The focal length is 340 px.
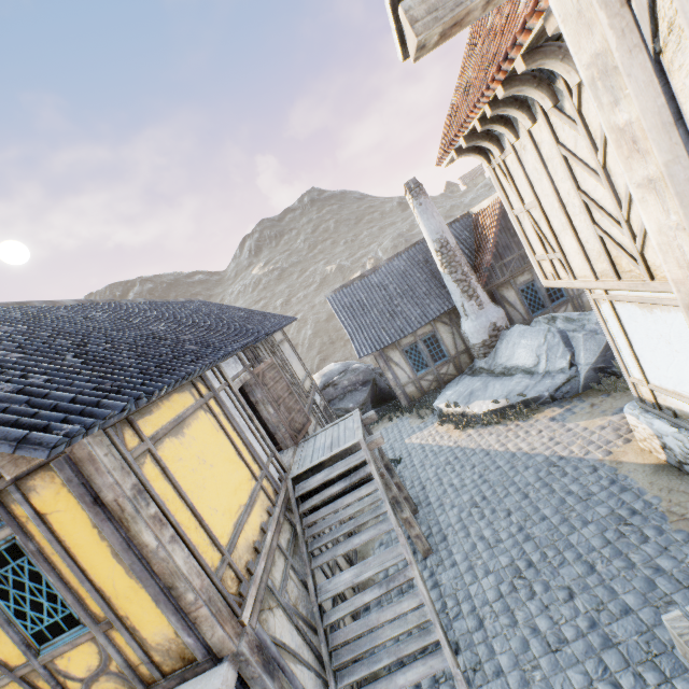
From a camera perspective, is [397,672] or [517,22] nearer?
[517,22]

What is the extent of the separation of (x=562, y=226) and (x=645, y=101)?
12.3 feet

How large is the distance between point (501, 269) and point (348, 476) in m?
10.6

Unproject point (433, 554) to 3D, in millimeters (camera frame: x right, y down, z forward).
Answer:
(1907, 4520, 7398)

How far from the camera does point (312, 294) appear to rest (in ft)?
227

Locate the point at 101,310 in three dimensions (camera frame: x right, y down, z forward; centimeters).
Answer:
(-584, -82, 829)

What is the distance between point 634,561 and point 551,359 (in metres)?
6.38

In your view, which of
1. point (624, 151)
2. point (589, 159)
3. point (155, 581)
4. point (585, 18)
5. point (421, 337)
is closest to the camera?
point (585, 18)

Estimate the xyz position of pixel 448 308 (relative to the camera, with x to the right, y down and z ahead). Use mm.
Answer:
(4234, -1470, 14039)

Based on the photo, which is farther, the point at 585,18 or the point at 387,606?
the point at 387,606

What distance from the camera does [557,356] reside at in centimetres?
1050

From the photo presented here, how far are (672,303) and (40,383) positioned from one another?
7567 millimetres

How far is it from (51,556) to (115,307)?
22.7 ft

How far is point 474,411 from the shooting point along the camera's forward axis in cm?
1147

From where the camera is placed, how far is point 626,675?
13.9 ft

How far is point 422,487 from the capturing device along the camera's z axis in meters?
9.68

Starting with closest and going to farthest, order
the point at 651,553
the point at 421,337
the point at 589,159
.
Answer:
the point at 589,159
the point at 651,553
the point at 421,337

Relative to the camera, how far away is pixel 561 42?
3449mm

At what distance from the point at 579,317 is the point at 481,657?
9.57 m

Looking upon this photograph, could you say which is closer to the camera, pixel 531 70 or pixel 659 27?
pixel 659 27

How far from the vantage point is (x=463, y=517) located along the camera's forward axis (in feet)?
25.9

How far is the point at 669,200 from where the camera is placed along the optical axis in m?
1.90

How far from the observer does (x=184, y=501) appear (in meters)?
4.28
